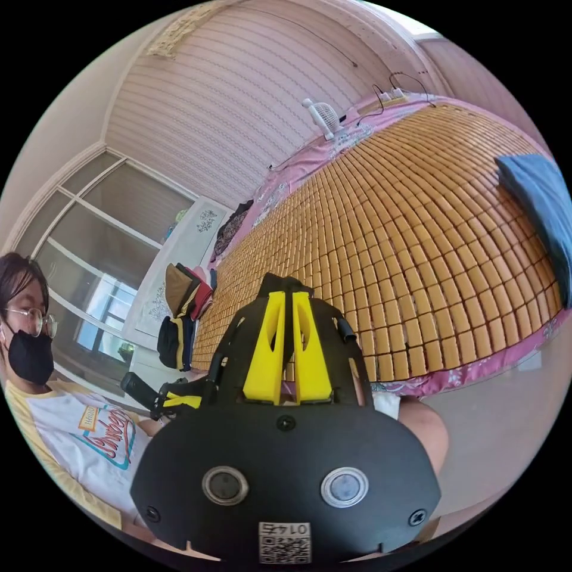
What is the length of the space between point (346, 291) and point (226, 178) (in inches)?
83.20

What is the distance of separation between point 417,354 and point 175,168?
2.634 metres

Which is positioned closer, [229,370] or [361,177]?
[229,370]

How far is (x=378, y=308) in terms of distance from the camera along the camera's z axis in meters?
0.247

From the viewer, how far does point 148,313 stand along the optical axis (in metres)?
1.097

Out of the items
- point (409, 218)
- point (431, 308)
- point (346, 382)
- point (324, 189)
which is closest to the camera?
point (346, 382)

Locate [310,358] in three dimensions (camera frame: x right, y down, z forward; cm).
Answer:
(1.0, 3.0, 7.0)

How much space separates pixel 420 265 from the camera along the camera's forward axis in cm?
21.3

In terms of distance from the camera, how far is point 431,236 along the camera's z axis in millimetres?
211

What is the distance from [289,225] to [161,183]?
2.364 meters

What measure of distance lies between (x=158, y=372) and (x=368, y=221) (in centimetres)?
164.7

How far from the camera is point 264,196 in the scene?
1238 mm

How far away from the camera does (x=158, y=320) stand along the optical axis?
1127 mm

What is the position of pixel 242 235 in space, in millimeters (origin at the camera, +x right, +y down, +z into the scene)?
(-319, -405, 1142)

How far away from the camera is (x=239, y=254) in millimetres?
955

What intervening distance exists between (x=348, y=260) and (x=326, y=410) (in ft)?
1.087

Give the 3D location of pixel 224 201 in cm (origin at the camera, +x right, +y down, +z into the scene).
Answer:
(-81.6, -118.8, 194.9)

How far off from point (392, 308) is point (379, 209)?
23.4 centimetres

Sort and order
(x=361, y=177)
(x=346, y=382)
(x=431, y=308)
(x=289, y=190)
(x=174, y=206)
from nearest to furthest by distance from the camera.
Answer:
(x=346, y=382) → (x=431, y=308) → (x=361, y=177) → (x=289, y=190) → (x=174, y=206)

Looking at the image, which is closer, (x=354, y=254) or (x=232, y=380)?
(x=232, y=380)

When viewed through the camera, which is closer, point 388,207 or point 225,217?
point 388,207

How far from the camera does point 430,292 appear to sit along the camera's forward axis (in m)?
0.189

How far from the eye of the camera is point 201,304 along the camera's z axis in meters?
0.971
